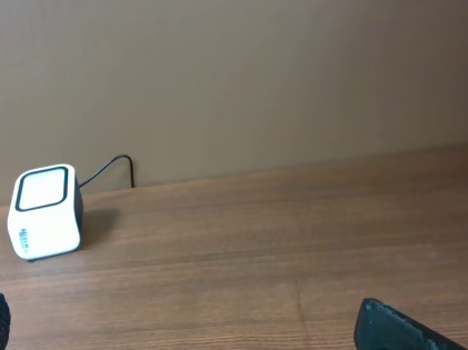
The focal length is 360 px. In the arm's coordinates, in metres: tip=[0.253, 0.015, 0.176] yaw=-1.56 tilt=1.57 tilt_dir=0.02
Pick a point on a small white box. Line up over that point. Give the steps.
Small white box: at (46, 205)
Going straight down, the gripper lands: below the picture
Offset right in the picture ≈ -0.210 m
Offset up in the picture ≈ 0.355 m
Picture right, in the arm's axes = (cos(yaw), sin(yaw)) = (cos(-1.56), sin(-1.56)) = (0.011, -1.000)
Picture up, in the arm's axes = (-sin(yaw), cos(yaw)) = (1.000, 0.011)
Move = offset right × picture right + offset up × picture up = -0.210 × (0.011, -1.000) + 0.355 × (1.000, 0.011) = (0.353, 0.214) m
Goal = tip + move = (0.253, 0.015) + (0.353, 0.214) = (0.606, 0.229) m
Distance to move = √(0.353² + 0.214²) = 0.413 m
Already lined up (within 0.02 m)? 0.413 ≥ 0.02, so no
